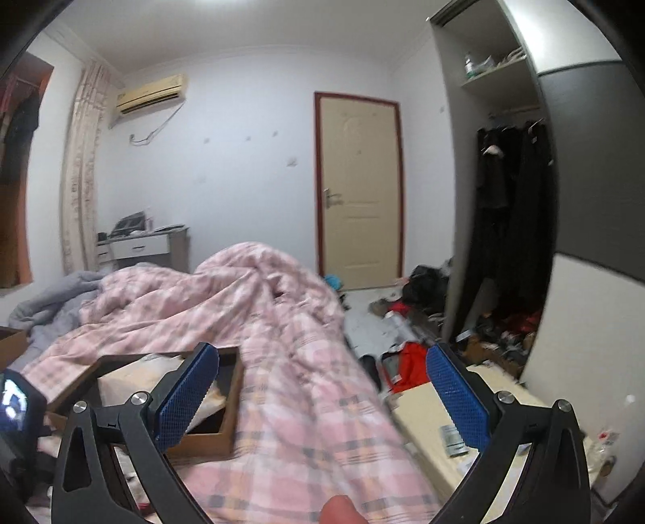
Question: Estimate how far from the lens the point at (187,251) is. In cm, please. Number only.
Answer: 211.1

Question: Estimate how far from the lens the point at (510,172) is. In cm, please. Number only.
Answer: 68.5

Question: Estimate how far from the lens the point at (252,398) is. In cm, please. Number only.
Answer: 30.0

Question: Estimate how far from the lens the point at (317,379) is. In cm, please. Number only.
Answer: 42.3

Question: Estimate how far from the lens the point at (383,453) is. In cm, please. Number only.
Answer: 25.7

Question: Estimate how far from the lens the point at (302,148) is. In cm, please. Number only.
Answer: 207.1

